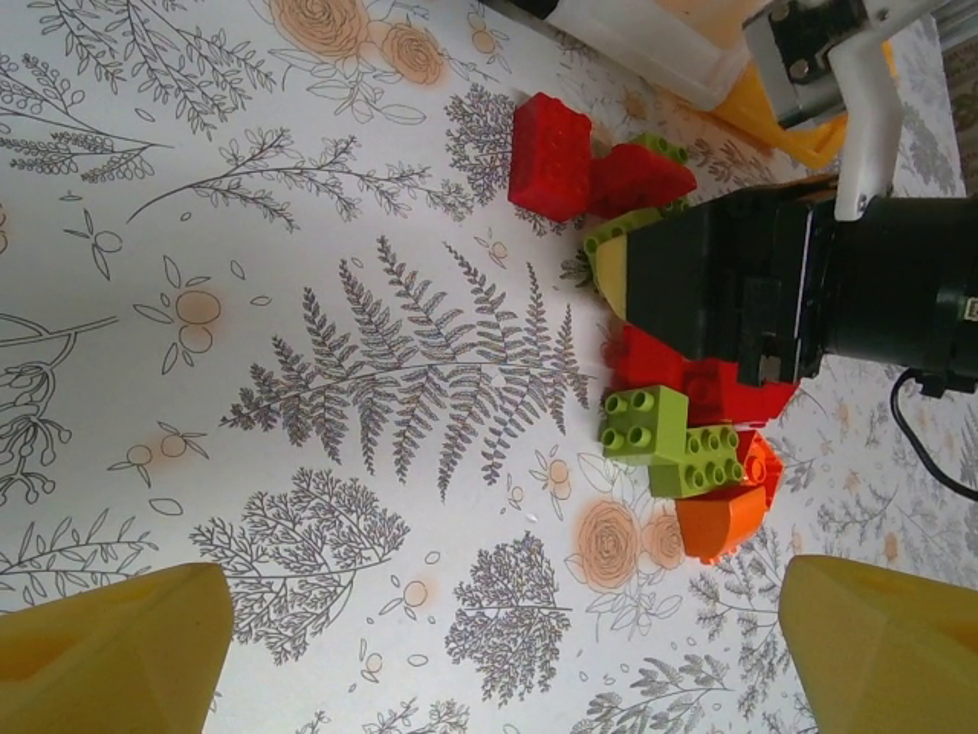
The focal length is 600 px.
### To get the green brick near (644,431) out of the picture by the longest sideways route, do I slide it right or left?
left

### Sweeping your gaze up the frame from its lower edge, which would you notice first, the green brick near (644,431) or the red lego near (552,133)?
the green brick

